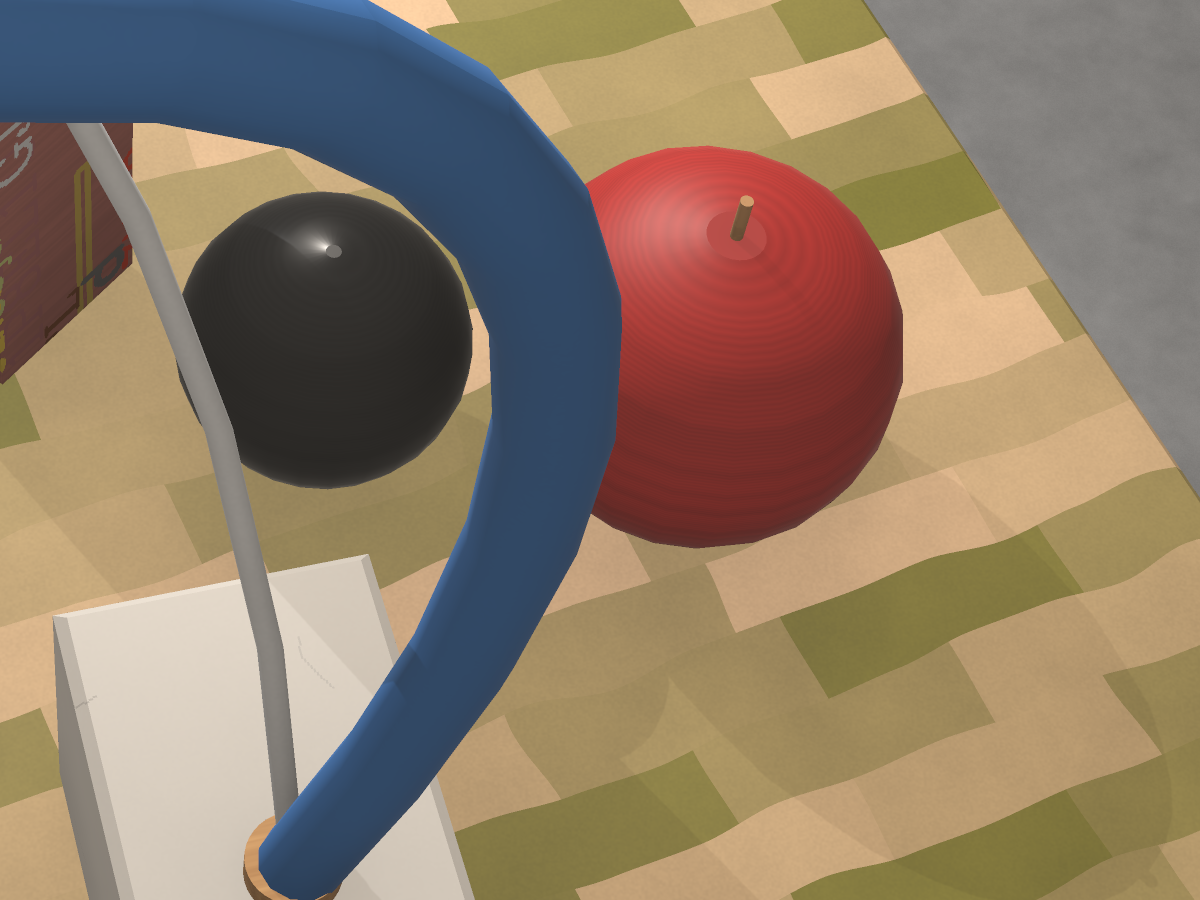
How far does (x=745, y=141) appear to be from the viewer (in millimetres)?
603

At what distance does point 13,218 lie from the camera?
50.3 centimetres

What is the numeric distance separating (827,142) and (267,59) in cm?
40.6

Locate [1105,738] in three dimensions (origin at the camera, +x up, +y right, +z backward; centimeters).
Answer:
(-5.6, 9.9, -53.4)

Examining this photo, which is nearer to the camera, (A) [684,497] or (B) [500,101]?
(B) [500,101]

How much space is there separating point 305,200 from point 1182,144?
1273mm

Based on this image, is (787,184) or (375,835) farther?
(787,184)

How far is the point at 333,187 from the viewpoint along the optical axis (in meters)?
0.579

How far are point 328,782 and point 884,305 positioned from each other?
0.167m

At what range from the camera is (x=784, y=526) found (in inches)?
20.38

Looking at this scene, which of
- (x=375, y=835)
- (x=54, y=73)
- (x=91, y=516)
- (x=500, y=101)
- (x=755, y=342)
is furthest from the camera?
(x=91, y=516)

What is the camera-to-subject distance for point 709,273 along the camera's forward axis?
19.38 inches

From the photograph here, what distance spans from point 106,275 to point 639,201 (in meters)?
0.119

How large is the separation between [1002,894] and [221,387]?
17.3cm

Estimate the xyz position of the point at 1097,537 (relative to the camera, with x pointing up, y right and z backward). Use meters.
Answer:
(-0.018, 0.102, -0.559)

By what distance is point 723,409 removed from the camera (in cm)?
49.0

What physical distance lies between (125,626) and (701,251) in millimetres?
125

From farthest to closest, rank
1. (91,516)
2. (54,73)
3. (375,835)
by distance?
(91,516) → (375,835) → (54,73)

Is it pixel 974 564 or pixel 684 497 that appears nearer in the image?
pixel 684 497

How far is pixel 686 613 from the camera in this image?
535mm

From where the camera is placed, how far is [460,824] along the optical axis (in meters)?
0.504

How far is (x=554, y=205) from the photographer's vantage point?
241mm

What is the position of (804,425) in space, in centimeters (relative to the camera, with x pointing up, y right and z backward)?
(0.4, 3.7, -49.6)
